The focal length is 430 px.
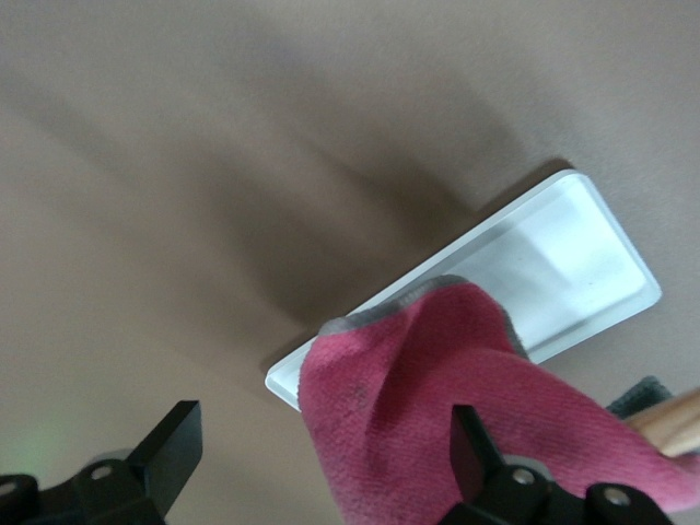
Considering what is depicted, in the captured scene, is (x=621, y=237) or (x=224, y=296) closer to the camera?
(x=621, y=237)

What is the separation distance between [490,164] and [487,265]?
60mm

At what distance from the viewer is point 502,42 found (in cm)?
19.1

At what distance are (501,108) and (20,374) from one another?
0.382m

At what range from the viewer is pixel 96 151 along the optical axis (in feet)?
0.741

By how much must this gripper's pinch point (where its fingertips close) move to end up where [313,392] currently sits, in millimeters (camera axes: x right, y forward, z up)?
(-9, 37, 3)

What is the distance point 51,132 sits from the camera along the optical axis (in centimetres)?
22.1

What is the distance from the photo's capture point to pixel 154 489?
0.117 metres

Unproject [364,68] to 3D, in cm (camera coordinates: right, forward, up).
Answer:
(0.5, 19.9, 9.4)

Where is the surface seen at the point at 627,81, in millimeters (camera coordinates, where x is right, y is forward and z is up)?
(129, 197, 87)

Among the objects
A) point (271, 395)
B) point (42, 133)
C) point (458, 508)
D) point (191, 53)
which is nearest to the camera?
point (458, 508)

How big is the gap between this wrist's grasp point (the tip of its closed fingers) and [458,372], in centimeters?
6.1

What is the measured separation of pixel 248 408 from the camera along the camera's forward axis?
33.2cm

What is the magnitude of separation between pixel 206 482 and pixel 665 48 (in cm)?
45.3

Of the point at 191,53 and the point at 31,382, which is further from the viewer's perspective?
the point at 31,382

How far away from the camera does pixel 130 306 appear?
0.282 meters

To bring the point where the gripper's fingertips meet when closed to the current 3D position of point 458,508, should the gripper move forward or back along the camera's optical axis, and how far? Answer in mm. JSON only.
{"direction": "back", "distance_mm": 77}

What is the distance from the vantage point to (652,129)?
20.8cm

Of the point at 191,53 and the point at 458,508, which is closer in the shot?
the point at 458,508

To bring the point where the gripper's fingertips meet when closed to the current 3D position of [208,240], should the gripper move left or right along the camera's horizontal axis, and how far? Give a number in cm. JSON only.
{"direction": "left", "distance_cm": 7.6}

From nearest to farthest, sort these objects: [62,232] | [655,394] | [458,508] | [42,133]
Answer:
[458,508] < [655,394] < [42,133] < [62,232]

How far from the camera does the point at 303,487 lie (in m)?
0.386

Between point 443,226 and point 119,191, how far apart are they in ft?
0.605

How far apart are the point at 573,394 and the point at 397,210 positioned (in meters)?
0.127

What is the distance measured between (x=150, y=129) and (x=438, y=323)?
0.580ft

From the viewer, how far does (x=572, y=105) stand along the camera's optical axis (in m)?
0.204

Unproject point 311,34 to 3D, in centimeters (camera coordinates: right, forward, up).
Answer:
(-1.9, 19.2, 10.6)
